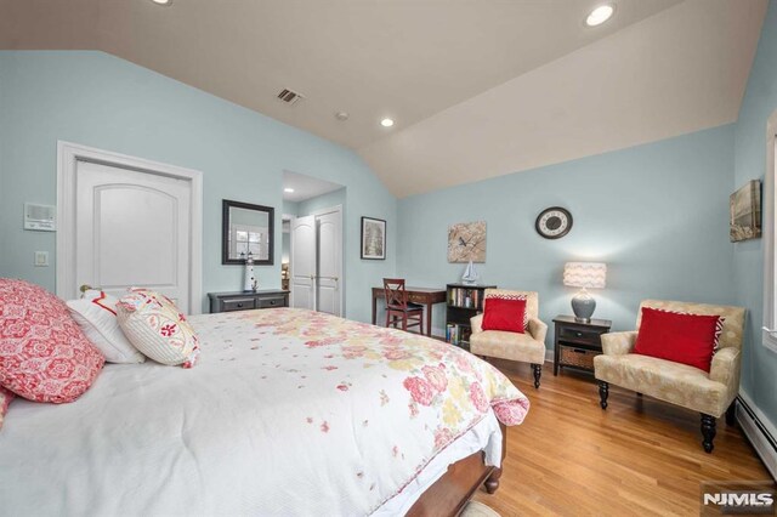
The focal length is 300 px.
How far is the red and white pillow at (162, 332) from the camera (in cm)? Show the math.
Endpoints: (124, 293), (192, 367)
Physical size ≈ 34.6 cm
Apparent size = √((192 − 124)² + (367 − 293)²) = 100 px
Depth = focal length × physical size / apparent size = 300 × 34.6 / 100 = 103.8 cm
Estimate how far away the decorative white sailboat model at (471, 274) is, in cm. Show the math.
Endpoints: (470, 260), (470, 285)
Physical size ≈ 33.5 cm
Apparent size = 285 − 260 = 25 px
Depth = focal length × physical size / apparent size = 300 × 33.5 / 25 = 402.0 cm
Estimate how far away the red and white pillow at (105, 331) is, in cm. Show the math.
Endpoints: (86, 290), (126, 363)
Physical size ≈ 29.5 cm
Apparent size = √((126 − 86)² + (363 − 290)²) = 83 px
Depth = focal length × physical size / apparent size = 300 × 29.5 / 83 = 106.6 cm
